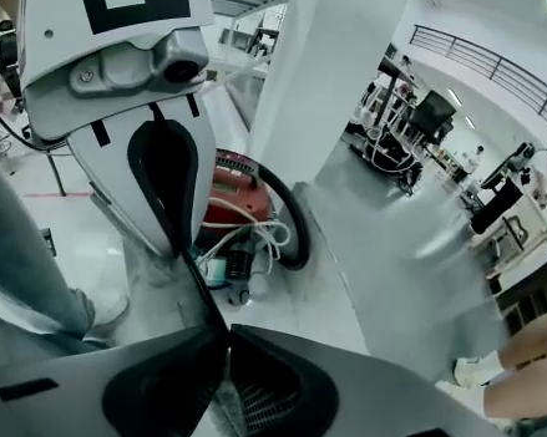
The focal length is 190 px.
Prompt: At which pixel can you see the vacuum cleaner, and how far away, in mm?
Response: (237, 192), 399 mm

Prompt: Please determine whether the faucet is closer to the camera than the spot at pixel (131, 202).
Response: I don't see the faucet anywhere in the frame.

